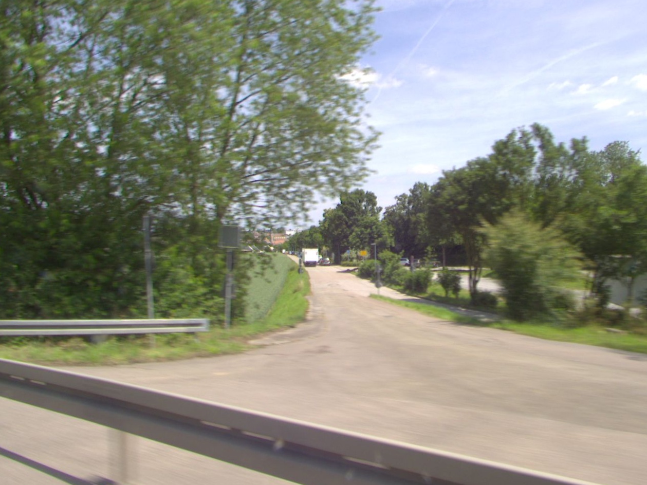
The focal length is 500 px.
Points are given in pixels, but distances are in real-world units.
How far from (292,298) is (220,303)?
999 inches

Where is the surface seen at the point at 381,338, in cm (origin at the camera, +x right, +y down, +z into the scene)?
(159, 255, 1370)

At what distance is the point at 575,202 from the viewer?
1068 inches

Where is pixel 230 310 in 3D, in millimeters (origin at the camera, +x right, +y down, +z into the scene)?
(-2970, 2124, 16423)

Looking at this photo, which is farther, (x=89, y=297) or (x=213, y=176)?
(x=213, y=176)

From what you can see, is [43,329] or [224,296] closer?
[43,329]

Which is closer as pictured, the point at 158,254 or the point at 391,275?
the point at 158,254

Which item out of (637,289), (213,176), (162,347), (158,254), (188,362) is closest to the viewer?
(188,362)

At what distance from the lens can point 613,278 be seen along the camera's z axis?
26.5 metres

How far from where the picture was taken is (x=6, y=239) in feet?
40.9

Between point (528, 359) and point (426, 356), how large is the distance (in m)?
2.17

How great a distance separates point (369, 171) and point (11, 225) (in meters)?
11.4

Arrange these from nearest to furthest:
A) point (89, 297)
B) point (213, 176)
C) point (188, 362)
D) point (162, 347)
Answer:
point (188, 362), point (162, 347), point (89, 297), point (213, 176)

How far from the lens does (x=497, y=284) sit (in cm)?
1739

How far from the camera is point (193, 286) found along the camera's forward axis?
1484 cm

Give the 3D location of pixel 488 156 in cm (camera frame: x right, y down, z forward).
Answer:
(977, -487, 2951)

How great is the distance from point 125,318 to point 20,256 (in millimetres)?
2736

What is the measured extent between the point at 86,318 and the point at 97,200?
2.88 metres

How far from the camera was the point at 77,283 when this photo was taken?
44.7 ft

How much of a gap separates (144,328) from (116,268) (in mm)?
5038

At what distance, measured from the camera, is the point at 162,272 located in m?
13.6

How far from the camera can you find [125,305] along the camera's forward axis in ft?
43.6

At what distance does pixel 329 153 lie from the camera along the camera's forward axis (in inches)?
667
